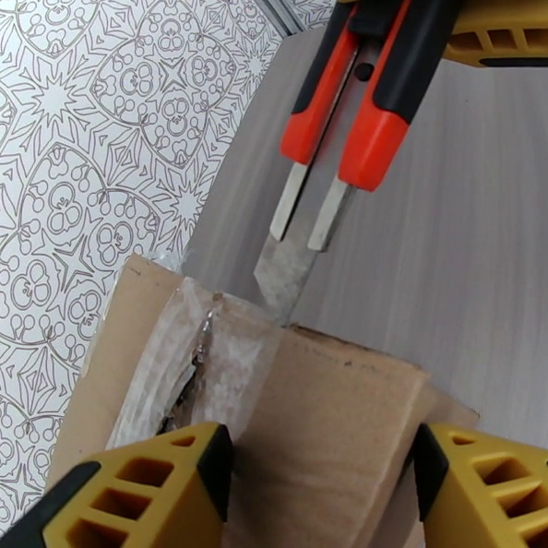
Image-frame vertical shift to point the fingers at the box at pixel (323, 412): Up
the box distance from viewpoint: 82 millimeters
